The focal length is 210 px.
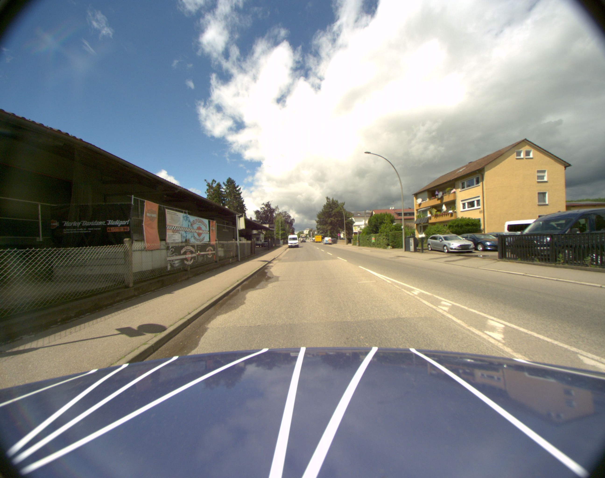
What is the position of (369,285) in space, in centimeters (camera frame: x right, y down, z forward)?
(224, 151, 721)

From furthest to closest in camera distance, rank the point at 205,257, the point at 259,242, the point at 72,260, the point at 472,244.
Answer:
the point at 259,242 → the point at 472,244 → the point at 205,257 → the point at 72,260

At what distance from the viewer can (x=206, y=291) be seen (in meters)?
6.79

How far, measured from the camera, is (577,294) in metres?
5.81

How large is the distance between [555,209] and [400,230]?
18.6 meters

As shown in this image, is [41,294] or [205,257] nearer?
[41,294]

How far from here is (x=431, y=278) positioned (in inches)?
321

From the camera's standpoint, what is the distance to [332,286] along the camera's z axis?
7.47 meters

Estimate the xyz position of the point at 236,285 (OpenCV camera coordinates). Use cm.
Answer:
(-246, 160, 774)

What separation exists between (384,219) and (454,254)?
486 inches

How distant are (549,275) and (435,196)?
30.3m

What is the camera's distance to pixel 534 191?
2522cm

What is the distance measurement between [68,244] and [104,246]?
0.78 m

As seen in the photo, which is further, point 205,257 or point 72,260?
point 205,257

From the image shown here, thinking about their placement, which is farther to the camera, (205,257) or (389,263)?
(389,263)

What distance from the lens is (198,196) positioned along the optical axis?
41.5ft

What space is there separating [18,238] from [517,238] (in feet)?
67.7

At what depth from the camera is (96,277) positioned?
683 cm

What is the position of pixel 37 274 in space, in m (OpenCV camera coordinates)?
(-9.79, 1.21, 7.81)

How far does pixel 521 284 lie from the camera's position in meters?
7.05

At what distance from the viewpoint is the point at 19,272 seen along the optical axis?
24.3ft

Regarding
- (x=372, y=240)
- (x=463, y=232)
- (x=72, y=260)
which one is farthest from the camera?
(x=372, y=240)

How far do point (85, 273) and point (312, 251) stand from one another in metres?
21.3
